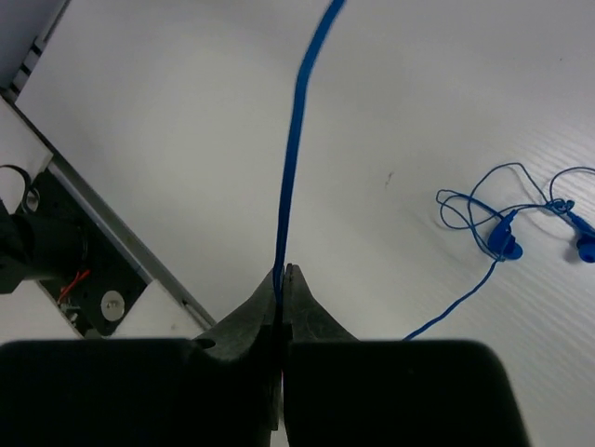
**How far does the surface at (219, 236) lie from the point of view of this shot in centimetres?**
32.6 cm

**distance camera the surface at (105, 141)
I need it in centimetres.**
38.5 cm

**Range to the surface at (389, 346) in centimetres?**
3.3 cm

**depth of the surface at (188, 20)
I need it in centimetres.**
35.8 cm

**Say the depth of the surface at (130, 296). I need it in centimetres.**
35.4 cm

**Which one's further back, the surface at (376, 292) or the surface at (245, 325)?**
The surface at (376, 292)

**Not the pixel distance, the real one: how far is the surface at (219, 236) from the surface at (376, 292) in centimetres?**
14.4 cm

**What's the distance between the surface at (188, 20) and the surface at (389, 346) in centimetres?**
40.5 cm

